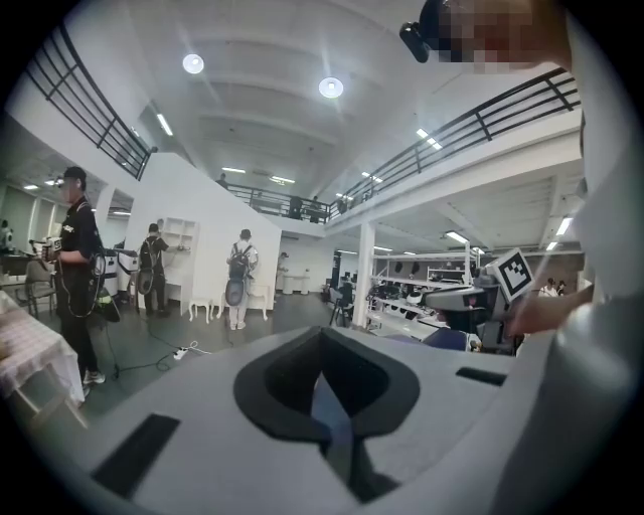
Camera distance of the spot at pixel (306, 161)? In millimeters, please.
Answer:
6017 mm.
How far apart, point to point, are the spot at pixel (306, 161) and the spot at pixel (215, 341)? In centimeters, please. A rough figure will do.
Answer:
684 cm.
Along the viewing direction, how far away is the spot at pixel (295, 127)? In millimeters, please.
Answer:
4369 mm.
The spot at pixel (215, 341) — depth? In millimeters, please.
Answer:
1734 mm.
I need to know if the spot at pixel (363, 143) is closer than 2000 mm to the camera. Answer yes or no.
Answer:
No.
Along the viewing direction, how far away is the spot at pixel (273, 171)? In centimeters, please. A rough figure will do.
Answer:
666 cm.
